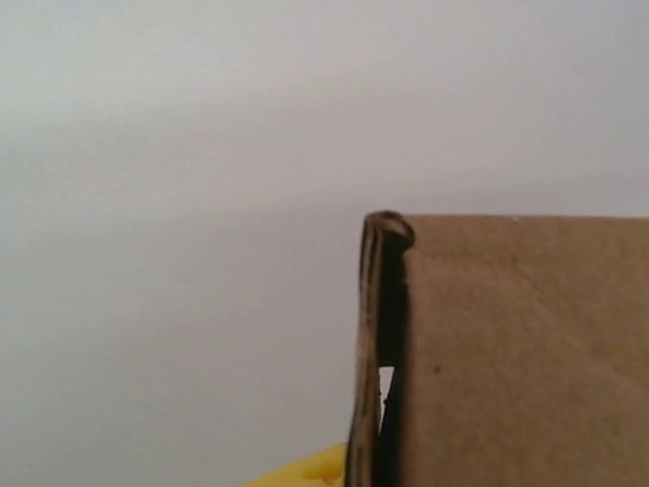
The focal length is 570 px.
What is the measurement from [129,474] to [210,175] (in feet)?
0.369

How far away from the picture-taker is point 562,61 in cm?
31.2

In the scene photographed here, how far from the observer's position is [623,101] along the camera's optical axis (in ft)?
0.983

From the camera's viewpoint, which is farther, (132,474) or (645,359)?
(132,474)

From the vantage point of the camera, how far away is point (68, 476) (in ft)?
0.517

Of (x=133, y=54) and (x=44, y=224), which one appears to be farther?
(x=133, y=54)

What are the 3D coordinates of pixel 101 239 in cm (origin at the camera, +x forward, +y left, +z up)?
(20.2, 7.6, 0.1)

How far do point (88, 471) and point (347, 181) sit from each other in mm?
138

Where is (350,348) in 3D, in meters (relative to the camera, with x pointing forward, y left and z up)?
(0.191, -0.009, -0.036)

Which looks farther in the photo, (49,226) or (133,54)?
(133,54)

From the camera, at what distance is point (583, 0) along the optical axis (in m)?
0.354

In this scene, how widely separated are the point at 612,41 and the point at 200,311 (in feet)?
0.971

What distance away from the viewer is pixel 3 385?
0.169 metres

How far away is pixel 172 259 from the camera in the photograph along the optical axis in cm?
20.2

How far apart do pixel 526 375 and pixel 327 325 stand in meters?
0.133

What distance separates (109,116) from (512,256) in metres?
0.199

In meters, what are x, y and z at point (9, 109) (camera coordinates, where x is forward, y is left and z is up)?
(0.229, 0.121, 0.052)

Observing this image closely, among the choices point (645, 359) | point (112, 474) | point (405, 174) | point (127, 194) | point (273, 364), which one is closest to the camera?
point (645, 359)

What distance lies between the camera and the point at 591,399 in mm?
62

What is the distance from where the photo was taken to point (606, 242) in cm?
8.0

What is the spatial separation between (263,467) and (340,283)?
6.9cm

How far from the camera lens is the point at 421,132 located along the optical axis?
259 mm

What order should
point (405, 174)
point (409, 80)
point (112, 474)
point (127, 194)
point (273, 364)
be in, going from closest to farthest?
1. point (112, 474)
2. point (273, 364)
3. point (127, 194)
4. point (405, 174)
5. point (409, 80)
